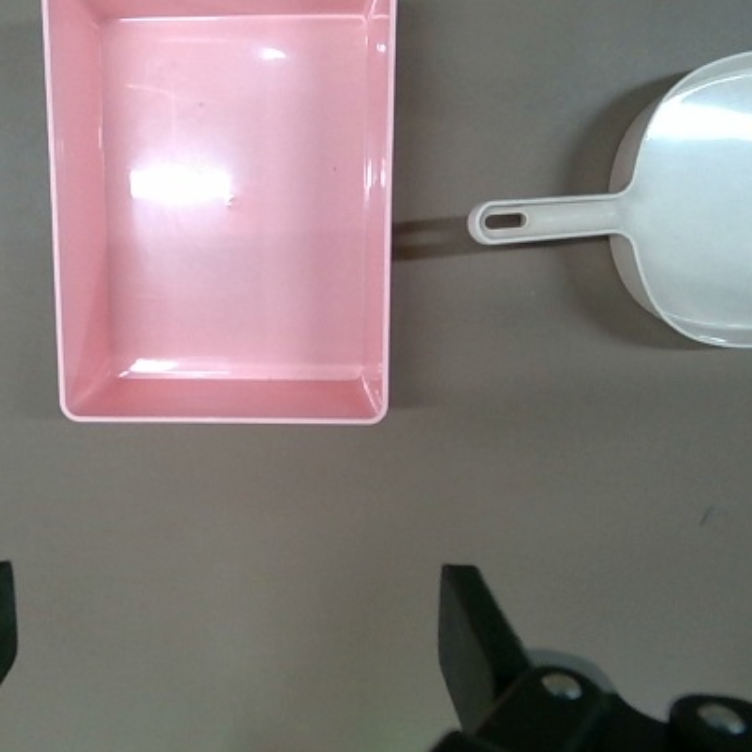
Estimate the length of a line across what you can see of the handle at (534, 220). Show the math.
True span ≈ 12.3 cm
Endpoints: (468, 224), (619, 215)
Span in the image = sqrt((619 - 468)^2 + (224 - 215)^2) = 151 px
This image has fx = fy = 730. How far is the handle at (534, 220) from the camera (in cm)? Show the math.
Depth = focal length * true span / span in the image = 730 * 12.3 / 151 = 59.5 cm
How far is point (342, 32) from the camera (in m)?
0.58
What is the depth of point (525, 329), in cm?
61.1
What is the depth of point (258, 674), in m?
0.66
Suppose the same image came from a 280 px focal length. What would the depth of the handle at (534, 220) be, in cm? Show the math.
Depth = focal length * true span / span in the image = 280 * 12.3 / 151 = 22.8 cm
